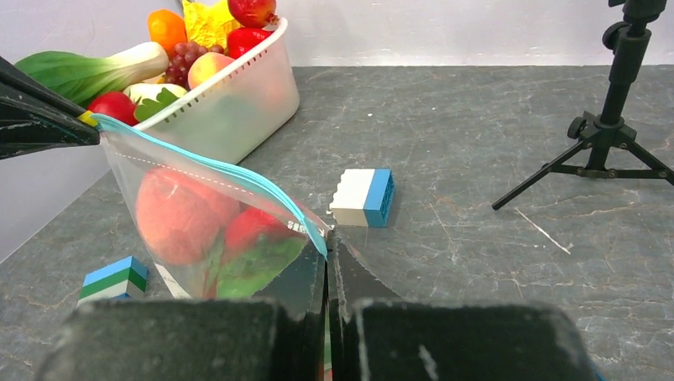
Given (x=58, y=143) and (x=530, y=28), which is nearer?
(x=58, y=143)

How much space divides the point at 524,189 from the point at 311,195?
0.825 feet

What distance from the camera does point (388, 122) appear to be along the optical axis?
0.553 meters

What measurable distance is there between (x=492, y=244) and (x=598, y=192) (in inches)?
4.85

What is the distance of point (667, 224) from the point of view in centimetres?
32.9

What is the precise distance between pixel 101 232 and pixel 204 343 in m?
0.634

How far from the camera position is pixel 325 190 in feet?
1.587

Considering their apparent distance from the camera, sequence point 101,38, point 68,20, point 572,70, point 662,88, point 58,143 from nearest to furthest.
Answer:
point 58,143, point 662,88, point 572,70, point 68,20, point 101,38

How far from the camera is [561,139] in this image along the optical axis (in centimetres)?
43.5

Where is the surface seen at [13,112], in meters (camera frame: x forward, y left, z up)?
(0.227, 0.206, 0.050)

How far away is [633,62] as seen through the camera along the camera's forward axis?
289 millimetres

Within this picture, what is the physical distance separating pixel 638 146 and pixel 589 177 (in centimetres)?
6.3

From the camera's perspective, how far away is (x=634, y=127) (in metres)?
0.418

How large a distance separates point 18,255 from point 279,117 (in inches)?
18.80

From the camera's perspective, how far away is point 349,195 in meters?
0.419

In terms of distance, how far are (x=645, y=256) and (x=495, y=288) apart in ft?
0.420

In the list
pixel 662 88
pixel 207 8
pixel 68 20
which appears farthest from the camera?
pixel 68 20

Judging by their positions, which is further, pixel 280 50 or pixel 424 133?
pixel 280 50

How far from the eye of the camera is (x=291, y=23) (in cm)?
75.0

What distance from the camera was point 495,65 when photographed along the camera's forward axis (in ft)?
1.919

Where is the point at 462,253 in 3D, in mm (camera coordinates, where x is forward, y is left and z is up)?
(363, -126, -63)

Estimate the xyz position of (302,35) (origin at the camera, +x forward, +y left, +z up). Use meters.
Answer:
(0.755, 0.072, 0.323)

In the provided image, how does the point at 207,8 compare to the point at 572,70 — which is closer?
the point at 572,70
